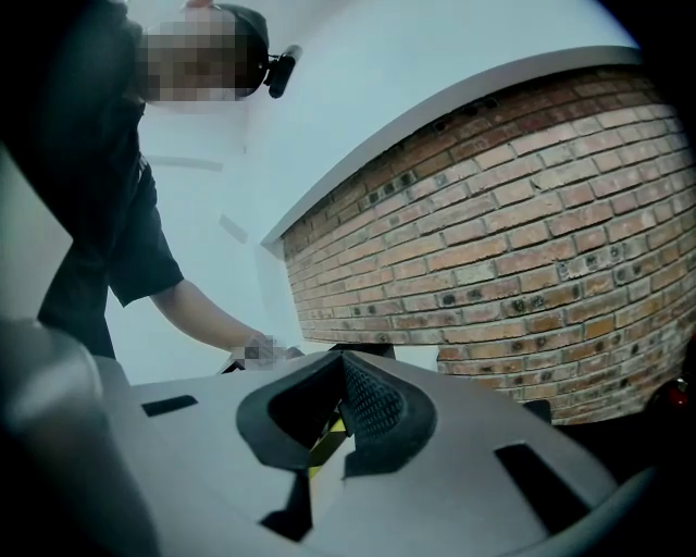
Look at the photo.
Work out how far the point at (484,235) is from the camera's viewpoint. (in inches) 14.6
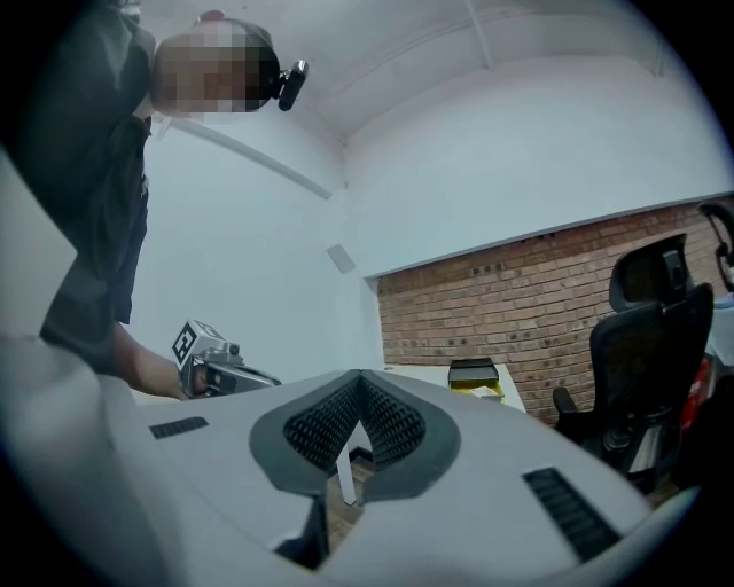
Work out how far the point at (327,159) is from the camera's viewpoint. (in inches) 54.3
